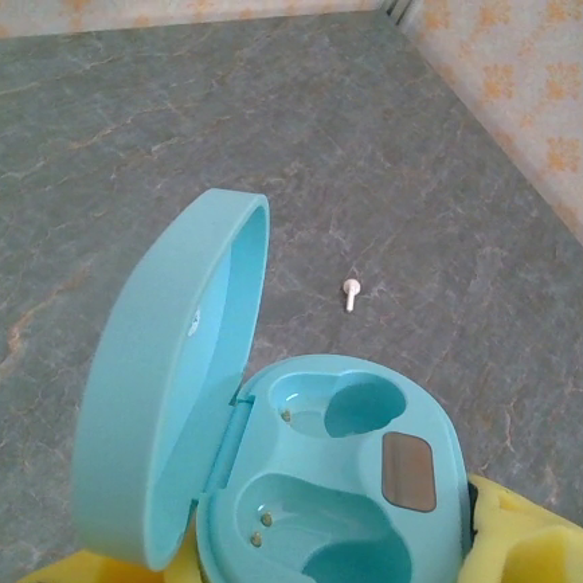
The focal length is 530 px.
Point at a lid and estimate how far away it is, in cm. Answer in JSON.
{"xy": [168, 376], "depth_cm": 5.4}
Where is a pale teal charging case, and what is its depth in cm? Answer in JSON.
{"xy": [343, 497], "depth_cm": 7.7}
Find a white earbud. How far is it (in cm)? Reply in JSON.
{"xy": [352, 292], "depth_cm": 49.0}
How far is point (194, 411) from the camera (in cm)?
8.4
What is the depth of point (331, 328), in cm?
47.3
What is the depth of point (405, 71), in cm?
72.6
